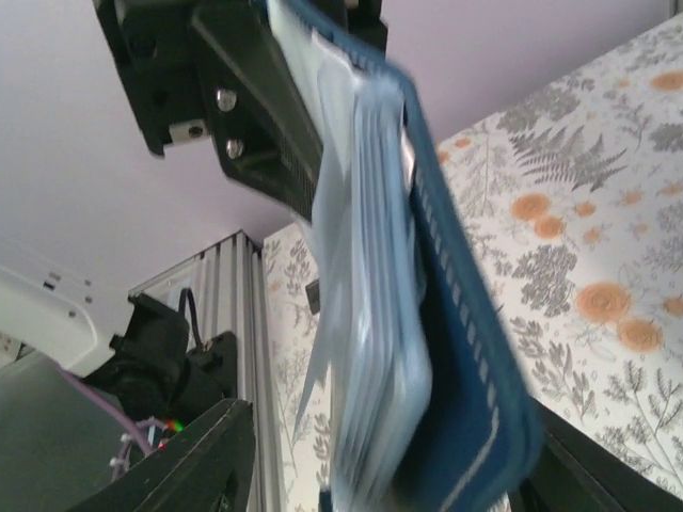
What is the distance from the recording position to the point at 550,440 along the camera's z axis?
6.6cm

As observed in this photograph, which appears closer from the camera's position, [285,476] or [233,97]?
[233,97]

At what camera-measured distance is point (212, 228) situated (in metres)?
0.727

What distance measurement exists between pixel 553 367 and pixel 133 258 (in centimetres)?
62.9

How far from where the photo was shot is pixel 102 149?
0.626 metres

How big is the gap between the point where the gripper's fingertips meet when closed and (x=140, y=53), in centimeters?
13.7

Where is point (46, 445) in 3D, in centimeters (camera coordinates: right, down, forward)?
(-37.1, 23.9, 59.8)

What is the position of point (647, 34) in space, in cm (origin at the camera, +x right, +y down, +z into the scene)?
(41.5, -30.1, 59.1)

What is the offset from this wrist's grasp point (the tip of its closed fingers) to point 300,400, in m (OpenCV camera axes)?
(-0.048, 0.105, 0.351)

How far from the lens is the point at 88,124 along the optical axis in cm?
60.3

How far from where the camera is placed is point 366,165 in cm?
7.6

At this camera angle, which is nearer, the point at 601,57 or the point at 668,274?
the point at 668,274

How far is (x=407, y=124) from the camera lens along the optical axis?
77mm

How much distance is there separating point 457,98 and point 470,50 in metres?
0.066

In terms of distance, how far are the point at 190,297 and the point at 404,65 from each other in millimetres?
424

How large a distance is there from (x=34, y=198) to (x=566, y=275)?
2.223 ft

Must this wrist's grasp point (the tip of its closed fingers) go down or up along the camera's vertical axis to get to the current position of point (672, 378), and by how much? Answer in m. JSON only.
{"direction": "down", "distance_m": 0.053}

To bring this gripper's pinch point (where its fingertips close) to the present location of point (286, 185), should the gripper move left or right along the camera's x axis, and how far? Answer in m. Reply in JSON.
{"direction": "left", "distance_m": 0.027}

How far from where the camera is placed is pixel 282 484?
1.330ft

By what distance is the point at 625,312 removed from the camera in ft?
1.171

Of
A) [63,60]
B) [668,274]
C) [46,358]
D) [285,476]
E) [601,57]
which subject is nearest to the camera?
[668,274]

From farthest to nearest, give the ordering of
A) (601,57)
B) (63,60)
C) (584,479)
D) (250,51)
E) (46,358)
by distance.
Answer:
(46,358)
(601,57)
(63,60)
(250,51)
(584,479)

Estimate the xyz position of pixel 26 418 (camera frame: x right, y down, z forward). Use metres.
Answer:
(-0.436, 0.226, 0.659)

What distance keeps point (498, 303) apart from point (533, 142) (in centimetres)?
24.6

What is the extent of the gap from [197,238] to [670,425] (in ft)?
2.110

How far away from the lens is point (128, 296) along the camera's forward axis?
416 mm
